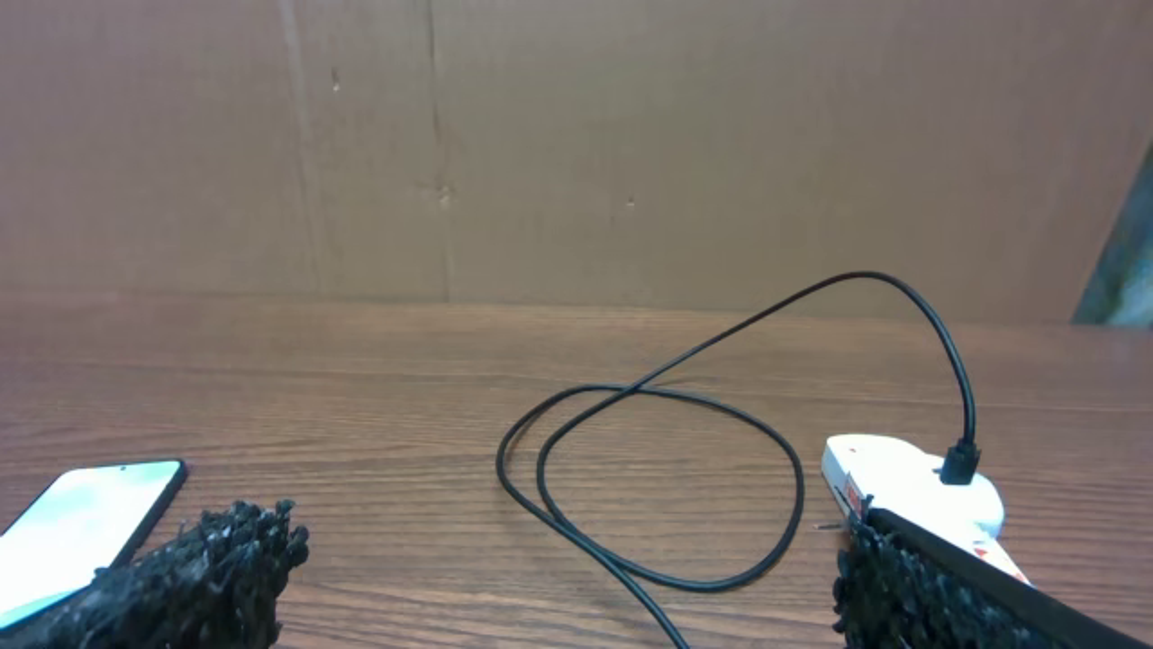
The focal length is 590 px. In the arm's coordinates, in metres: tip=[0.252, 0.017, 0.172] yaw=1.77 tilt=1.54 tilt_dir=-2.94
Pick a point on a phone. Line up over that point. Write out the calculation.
Phone: at (78, 532)
Where the gripper would land: below the image
Gap right in the image ≈ -0.274 m
Gap up in the image ≈ 0.167 m
Image right, in the arm's axes = (cos(yaw), sin(yaw)) = (cos(1.77), sin(1.77)) = (-0.198, 0.980)
Image up, in the arm's axes = (-sin(yaw), cos(yaw)) = (-0.980, -0.198)
Move = gap right × image right + gap up × image up = -0.274 × (-0.198, 0.980) + 0.167 × (-0.980, -0.198) = (-0.109, -0.302) m
New position = tip + move = (0.252, 0.017) + (-0.109, -0.302) = (0.143, -0.285) m
Length of the move = √((-0.109)² + (-0.302)²) = 0.321 m
Lined up to begin with (within 0.02 m)? 0.321 ≥ 0.02, so no
